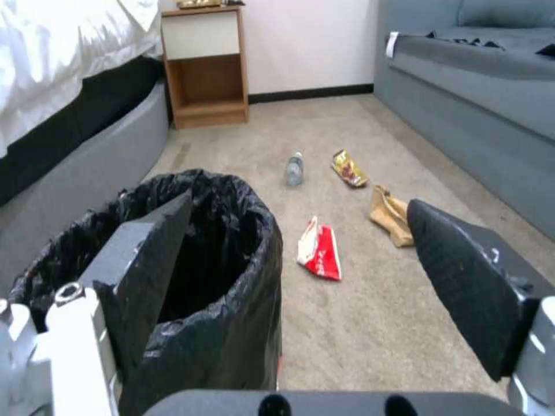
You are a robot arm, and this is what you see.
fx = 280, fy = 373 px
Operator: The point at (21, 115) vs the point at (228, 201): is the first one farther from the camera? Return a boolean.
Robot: True
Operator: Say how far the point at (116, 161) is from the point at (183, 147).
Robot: 41.3 cm.
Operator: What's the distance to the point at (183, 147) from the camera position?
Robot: 133.4 cm.
